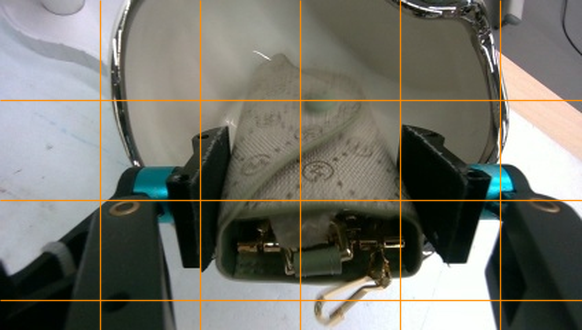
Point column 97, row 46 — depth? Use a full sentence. In this image, the depth of point column 97, row 46 is roughly 157mm.
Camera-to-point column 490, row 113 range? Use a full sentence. The distance from the camera to point column 490, row 113 is 96mm.
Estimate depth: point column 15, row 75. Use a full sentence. Along the camera's viewing axis, point column 15, row 75 is 156mm out.
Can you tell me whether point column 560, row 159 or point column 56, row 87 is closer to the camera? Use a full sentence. From the camera's viewpoint, the closer of point column 560, row 159 and point column 56, row 87 is point column 56, row 87.
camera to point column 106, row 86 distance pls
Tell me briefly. Measured from the camera, point column 106, row 86 is 166mm away.
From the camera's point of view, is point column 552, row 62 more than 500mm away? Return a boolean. True
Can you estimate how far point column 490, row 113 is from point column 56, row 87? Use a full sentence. The distance from point column 56, row 87 to point column 490, row 113 is 203mm.
